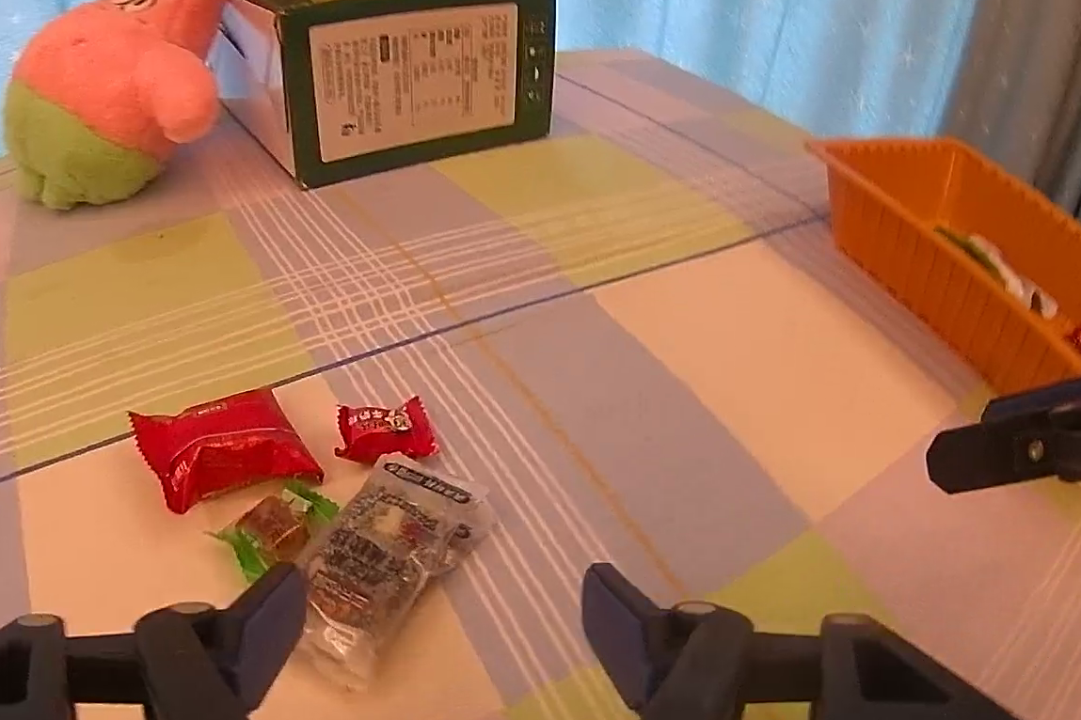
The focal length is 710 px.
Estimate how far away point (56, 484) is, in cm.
26.6
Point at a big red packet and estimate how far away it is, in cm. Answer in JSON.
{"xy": [223, 449], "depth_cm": 25.1}
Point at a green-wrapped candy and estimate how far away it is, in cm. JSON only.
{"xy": [274, 527], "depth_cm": 23.9}
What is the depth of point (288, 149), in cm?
43.4
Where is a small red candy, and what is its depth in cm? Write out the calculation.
Position in the image: (386, 426)
Edges: (341, 437), (432, 426)
Apparent size = √((432 - 341)² + (437 - 426)²) = 92 px
Actual size ≈ 3.7 cm
Depth = focal length · actual size / apparent size = 710 · 3.7 / 92 = 28.6 cm
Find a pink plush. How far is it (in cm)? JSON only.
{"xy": [125, 64], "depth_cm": 39.0}
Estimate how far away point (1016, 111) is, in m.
0.870
